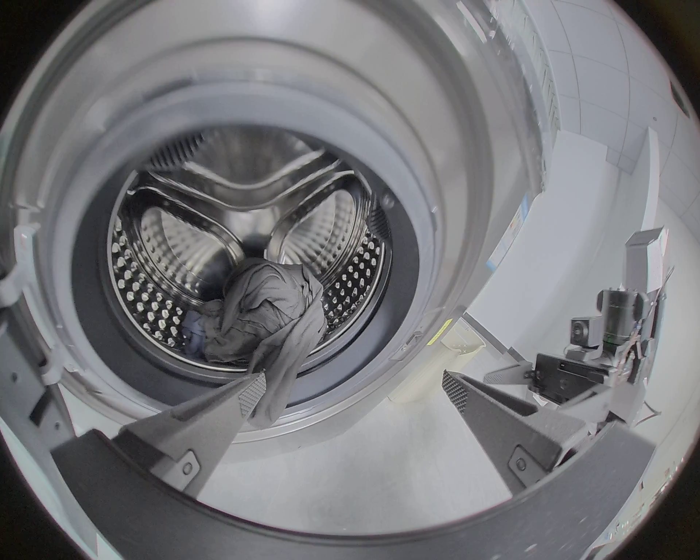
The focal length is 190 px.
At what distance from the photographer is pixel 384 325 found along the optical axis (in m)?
0.228

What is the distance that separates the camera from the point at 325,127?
0.065m

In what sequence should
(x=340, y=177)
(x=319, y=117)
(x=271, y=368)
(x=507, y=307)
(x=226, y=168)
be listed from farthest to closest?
(x=507, y=307) > (x=340, y=177) > (x=226, y=168) > (x=271, y=368) > (x=319, y=117)

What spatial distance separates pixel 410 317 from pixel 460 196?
0.130 meters

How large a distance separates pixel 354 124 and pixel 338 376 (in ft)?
0.882

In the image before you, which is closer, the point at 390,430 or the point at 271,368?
the point at 271,368

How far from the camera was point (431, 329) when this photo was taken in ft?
0.826

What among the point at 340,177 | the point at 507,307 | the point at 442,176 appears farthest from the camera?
the point at 507,307

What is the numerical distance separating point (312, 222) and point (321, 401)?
341 mm

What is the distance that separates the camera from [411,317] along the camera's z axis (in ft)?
0.653

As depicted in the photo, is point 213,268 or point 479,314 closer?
point 213,268

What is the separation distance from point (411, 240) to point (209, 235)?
36.3 cm

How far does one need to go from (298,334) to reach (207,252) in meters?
0.262

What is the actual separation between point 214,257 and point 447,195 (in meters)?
0.409

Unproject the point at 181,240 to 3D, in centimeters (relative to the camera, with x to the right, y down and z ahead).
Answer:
(-32.3, -7.3, 28.7)

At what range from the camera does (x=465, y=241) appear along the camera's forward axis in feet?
0.558

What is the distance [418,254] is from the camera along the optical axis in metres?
0.145

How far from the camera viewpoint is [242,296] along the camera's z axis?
27.4 cm

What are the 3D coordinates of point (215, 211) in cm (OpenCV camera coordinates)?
(-24.0, -12.2, 28.8)

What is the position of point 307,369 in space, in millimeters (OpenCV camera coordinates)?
(-63, 138, 269)

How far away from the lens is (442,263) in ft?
0.581

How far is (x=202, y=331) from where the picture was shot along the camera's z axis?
257mm

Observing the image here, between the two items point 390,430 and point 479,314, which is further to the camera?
point 479,314
